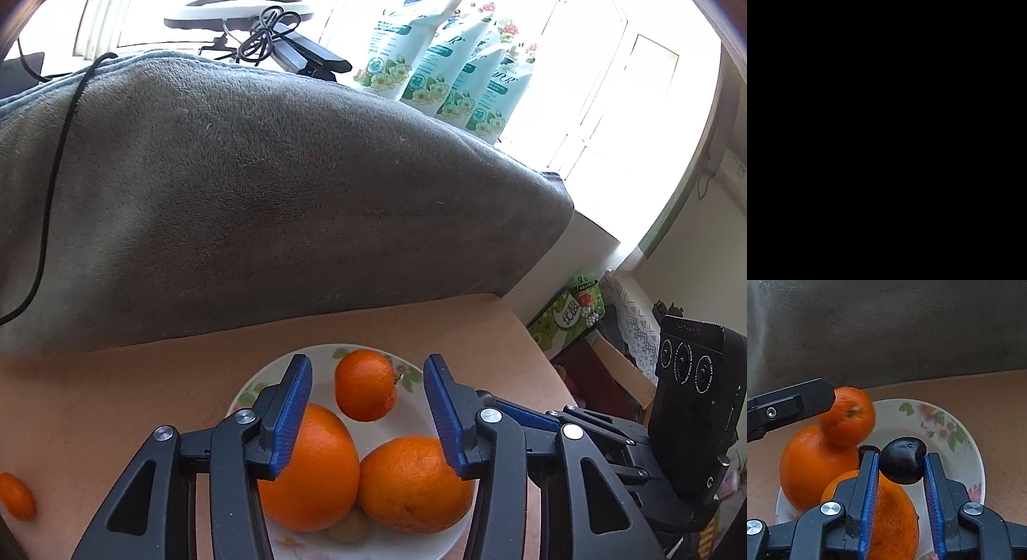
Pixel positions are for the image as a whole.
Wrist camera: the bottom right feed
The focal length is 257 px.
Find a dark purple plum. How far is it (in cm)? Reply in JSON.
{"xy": [902, 460], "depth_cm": 11.4}
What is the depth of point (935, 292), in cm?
18.8
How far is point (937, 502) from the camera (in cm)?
8.3
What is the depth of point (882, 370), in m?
0.26
